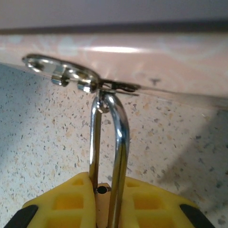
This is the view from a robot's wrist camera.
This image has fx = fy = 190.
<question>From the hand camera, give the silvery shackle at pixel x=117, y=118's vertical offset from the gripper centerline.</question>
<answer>up 0.044 m</answer>
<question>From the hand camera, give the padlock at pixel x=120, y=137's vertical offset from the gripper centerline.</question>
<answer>up 0.039 m</answer>
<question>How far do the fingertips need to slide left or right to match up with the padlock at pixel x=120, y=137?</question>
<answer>right 0.004 m</answer>
